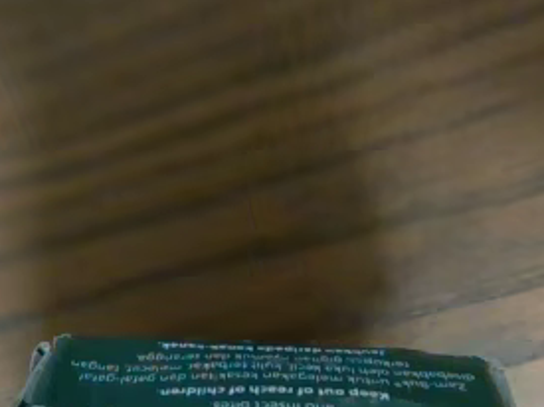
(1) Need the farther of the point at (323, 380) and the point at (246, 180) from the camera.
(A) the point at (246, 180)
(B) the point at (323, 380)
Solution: A
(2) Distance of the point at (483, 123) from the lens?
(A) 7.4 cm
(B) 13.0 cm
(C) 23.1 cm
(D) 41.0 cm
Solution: B
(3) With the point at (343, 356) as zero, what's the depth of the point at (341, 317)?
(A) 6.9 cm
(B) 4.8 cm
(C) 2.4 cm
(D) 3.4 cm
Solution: B
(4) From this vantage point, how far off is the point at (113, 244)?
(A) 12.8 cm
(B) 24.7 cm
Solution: A
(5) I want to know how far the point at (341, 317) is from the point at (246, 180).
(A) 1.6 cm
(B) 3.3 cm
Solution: B
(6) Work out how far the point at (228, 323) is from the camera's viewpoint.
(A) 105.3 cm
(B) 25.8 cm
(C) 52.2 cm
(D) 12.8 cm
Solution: D
